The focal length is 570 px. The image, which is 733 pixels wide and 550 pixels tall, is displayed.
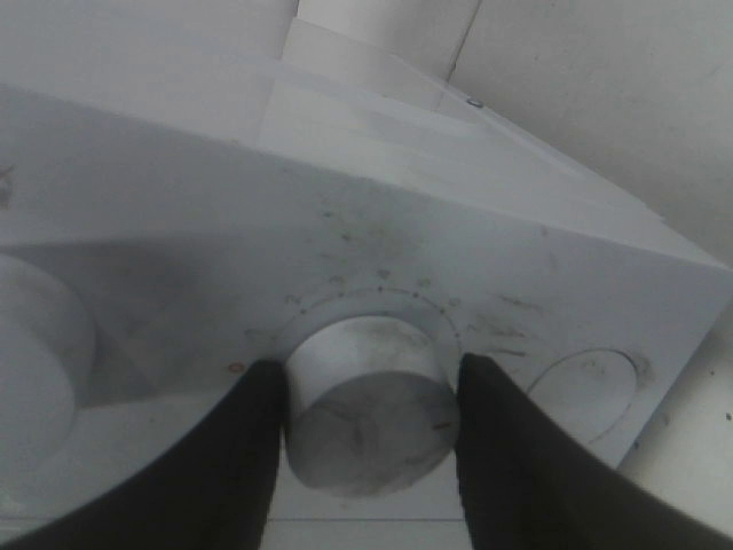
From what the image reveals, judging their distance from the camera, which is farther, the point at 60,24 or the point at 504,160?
the point at 504,160

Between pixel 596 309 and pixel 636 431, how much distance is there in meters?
0.051

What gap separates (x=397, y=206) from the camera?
0.112 meters

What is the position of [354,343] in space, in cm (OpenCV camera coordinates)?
(-0.2, 1.8, 11.3)

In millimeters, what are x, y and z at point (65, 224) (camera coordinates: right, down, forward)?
(-51, -5, 98)

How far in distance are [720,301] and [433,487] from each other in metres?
0.089

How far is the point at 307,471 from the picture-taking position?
0.115 metres

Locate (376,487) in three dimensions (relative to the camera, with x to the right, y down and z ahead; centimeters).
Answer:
(0.2, 4.9, 11.9)

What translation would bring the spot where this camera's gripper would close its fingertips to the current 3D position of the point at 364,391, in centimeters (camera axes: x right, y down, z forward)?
(0.0, -0.5, -1.1)

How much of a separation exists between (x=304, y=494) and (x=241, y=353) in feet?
0.158

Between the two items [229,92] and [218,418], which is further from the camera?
[229,92]

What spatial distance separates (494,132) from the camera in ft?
0.716

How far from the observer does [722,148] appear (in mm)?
182

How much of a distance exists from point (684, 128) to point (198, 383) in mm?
176

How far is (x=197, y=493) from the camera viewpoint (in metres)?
0.071

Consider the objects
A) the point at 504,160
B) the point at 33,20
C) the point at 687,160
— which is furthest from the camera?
the point at 687,160

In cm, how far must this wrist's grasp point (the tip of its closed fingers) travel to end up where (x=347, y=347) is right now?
1.5

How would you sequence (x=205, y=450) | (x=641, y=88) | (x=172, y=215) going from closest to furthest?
(x=205, y=450) → (x=172, y=215) → (x=641, y=88)

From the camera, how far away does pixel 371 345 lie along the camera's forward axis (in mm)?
112

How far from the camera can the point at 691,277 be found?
0.465 feet

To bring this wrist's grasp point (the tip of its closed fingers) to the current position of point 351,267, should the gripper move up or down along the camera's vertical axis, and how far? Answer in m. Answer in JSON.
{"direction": "up", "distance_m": 0.028}

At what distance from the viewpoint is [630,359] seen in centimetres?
15.0

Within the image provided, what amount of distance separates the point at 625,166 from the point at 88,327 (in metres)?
0.192

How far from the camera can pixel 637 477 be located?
186mm

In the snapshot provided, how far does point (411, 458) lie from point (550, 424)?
0.036 meters

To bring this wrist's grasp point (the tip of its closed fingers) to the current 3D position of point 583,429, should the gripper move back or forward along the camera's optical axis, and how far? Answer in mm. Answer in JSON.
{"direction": "forward", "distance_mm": 38}

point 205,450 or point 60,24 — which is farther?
point 60,24
